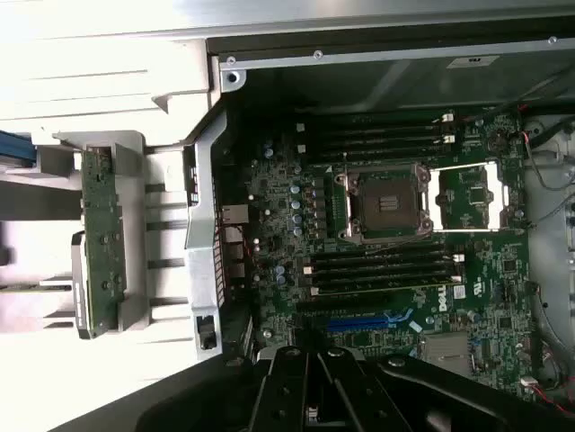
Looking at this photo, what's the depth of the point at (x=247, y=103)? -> 0.302 metres
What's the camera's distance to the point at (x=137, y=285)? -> 0.362 metres
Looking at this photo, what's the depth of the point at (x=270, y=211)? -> 0.350 metres
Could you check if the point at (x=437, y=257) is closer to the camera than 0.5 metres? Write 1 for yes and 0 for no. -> 1
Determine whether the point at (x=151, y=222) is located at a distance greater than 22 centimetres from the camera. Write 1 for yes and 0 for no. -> 1
